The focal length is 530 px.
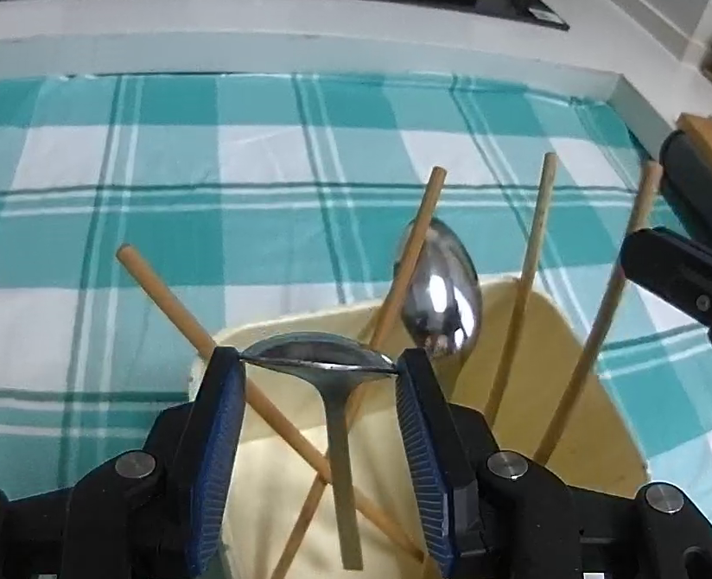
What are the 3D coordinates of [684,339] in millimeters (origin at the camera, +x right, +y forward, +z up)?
(281, 394, -50)

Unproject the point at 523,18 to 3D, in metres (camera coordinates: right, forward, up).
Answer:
(0.219, 0.591, 0.335)

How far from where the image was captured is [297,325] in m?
0.20

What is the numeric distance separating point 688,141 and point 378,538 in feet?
1.66

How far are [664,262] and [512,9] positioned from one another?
0.59m

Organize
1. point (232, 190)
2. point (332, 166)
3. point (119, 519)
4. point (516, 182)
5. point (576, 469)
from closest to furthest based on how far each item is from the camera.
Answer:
point (119, 519)
point (576, 469)
point (232, 190)
point (332, 166)
point (516, 182)

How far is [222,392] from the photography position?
3.99 inches

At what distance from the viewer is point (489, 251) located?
1.337 feet

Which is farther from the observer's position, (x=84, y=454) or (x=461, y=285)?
(x=84, y=454)

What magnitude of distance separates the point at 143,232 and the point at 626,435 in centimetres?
31.6

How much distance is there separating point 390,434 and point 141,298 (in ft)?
0.57

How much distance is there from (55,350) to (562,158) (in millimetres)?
483

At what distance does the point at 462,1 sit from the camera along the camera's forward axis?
57.8 cm

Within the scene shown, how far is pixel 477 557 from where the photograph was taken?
69mm

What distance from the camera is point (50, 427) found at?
255 millimetres

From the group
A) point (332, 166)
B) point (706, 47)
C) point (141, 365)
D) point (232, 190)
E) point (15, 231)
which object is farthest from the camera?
point (706, 47)

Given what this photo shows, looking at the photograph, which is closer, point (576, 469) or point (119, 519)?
point (119, 519)

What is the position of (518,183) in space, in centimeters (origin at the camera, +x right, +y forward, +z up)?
(15.1, 46.8, 9.4)

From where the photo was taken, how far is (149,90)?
43.5cm

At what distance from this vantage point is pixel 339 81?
496 mm

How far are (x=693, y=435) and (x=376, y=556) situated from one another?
26.0cm

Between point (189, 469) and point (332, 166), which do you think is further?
point (332, 166)

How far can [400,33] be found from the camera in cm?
49.5
